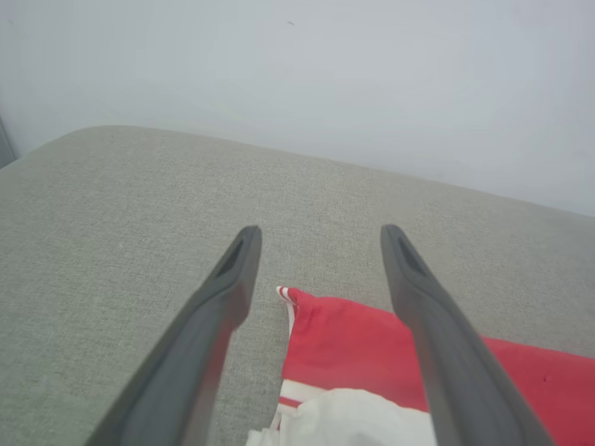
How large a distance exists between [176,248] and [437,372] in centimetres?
26.9

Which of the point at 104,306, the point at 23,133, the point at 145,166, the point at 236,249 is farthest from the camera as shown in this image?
the point at 23,133

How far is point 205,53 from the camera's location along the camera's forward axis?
573 mm

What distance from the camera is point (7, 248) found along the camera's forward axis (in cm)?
27.5

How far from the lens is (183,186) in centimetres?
36.8

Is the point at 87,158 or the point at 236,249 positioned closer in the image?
the point at 236,249

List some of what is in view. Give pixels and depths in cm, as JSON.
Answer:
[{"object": "garment", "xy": [334, 328], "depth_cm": 21.7}]

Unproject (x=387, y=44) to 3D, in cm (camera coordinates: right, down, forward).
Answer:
(16.0, -32.0, 51.4)

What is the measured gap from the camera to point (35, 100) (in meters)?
0.689

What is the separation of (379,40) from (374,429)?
57.1 centimetres

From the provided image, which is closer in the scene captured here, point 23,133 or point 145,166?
point 145,166

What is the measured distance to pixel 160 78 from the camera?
0.617 metres

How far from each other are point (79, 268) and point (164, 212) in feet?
0.292

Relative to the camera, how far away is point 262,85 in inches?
23.32

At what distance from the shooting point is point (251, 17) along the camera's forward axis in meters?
0.524

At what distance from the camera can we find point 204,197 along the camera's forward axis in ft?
1.162

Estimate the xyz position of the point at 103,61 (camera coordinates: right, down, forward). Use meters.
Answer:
(-0.376, -0.316, 0.611)

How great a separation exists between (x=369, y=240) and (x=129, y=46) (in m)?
0.589
